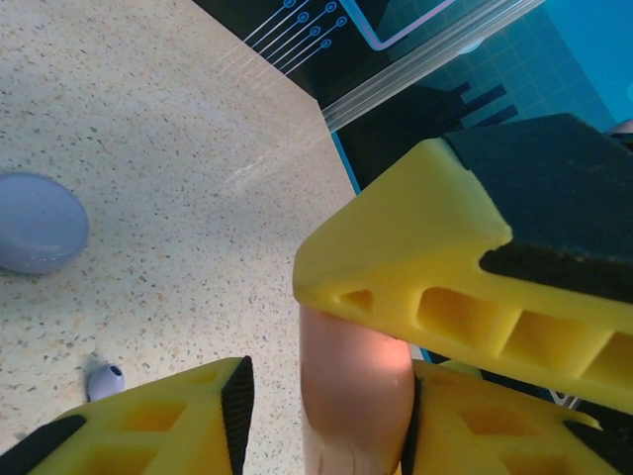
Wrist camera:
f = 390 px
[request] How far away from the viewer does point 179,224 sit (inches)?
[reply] 11 in.
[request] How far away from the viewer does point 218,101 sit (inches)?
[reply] 16 in.
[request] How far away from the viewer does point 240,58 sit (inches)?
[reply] 20 in.
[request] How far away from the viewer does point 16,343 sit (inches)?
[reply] 6 in.
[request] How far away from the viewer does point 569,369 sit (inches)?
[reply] 2 in.
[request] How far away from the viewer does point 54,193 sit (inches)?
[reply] 7 in.
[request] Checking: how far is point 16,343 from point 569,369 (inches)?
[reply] 8 in.
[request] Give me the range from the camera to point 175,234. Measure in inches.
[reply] 11 in.
